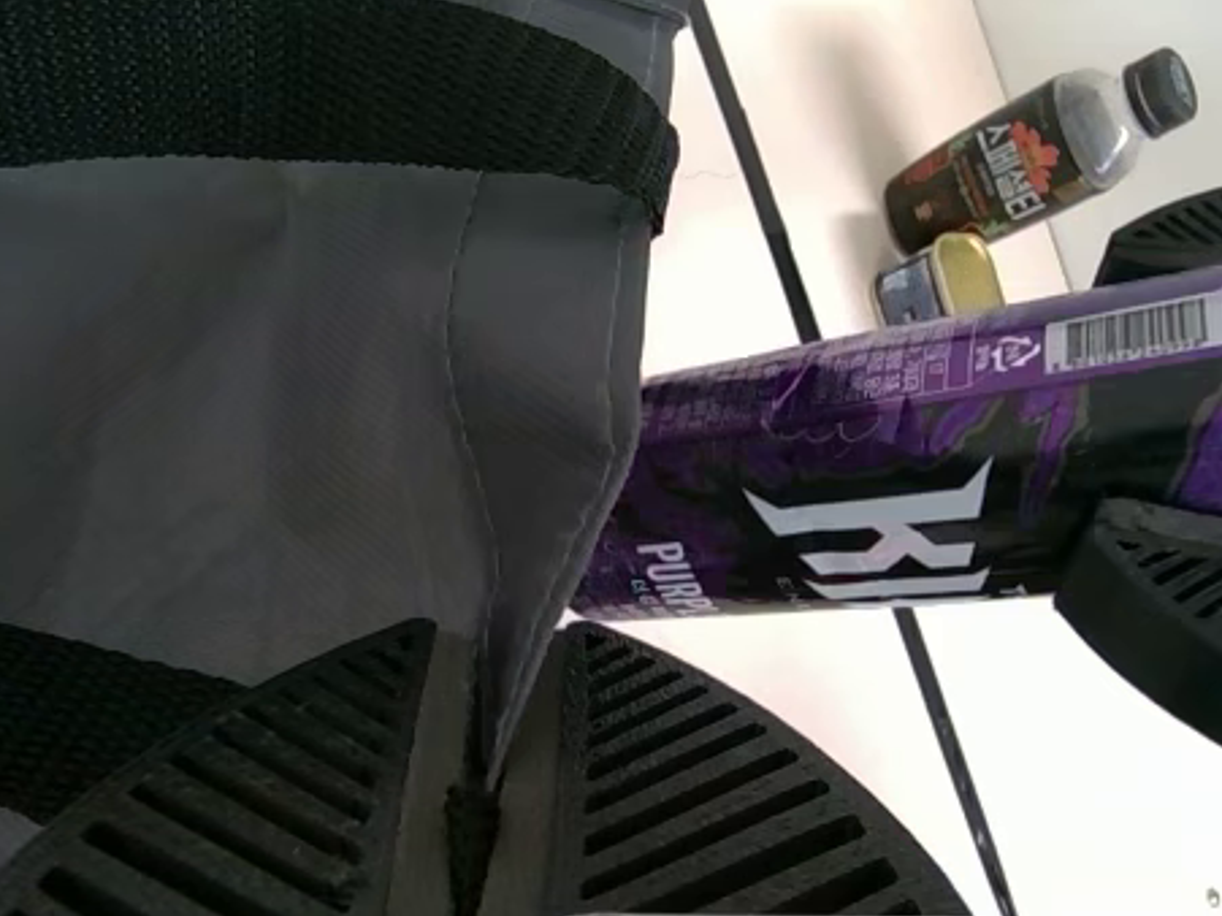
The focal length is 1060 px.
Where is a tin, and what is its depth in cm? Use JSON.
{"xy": [944, 280], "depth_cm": 57.9}
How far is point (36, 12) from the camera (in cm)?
16.1
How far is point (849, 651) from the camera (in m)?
0.547
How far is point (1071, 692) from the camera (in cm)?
66.5
